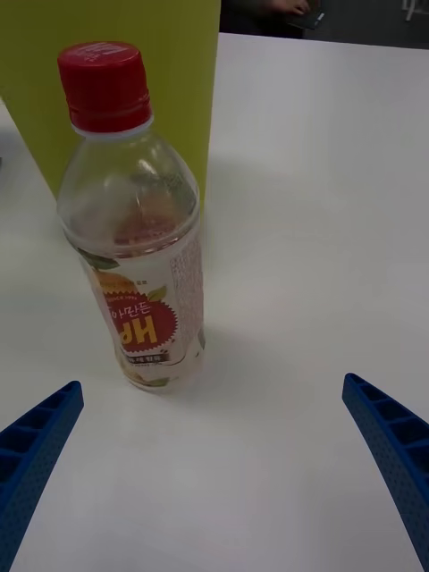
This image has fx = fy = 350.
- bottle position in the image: 138,223
